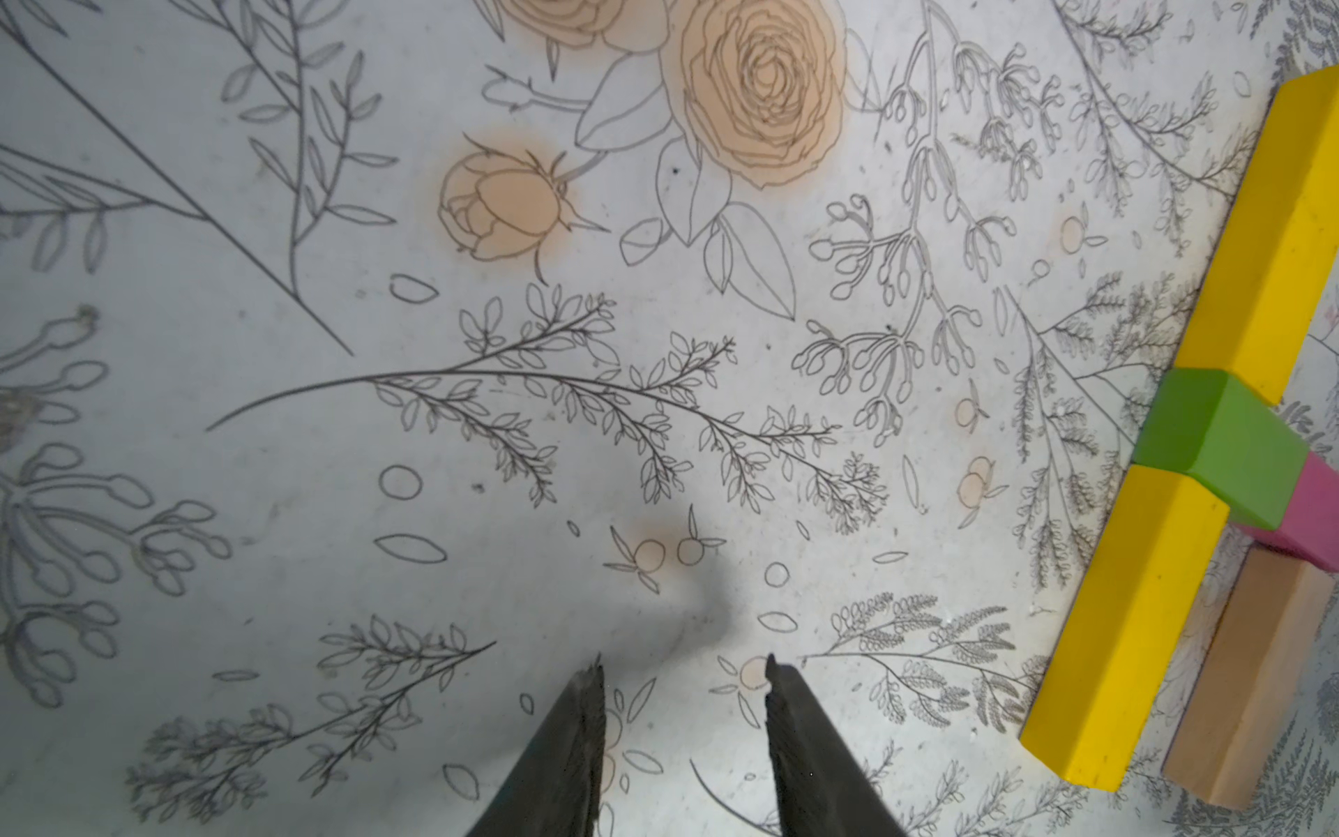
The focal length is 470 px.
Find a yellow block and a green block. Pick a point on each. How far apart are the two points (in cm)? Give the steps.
Yellow block: pixel (1160, 538), depth ~ 13.6 cm
Green block: pixel (1215, 437), depth ~ 13.6 cm
Offset in the image plane ~ 3.2 cm
Depth offset = 13.6 - 13.6 = 0.0 cm
Total distance = sqrt(offset in the image plane**2 + depth offset**2) = sqrt(3.2**2 + 0.0**2) = 3.2 cm
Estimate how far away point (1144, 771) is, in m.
0.179
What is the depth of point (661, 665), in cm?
10.1
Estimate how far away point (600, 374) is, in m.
0.089
